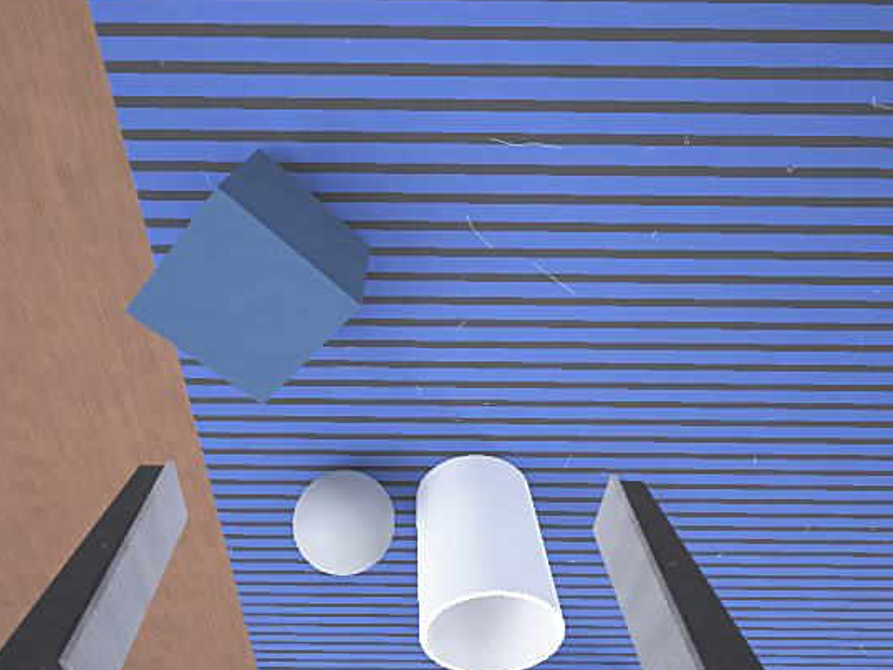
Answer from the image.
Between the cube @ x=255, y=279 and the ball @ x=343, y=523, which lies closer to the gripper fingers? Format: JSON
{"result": "cube"}
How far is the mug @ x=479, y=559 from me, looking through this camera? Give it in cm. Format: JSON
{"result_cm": 25.6}
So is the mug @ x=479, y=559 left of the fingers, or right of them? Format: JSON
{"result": "right"}
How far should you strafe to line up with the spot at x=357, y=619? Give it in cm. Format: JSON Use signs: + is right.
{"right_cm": -3.3}
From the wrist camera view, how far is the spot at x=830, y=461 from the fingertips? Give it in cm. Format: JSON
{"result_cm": 32.5}
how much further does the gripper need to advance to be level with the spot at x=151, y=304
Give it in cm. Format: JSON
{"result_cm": 9.7}
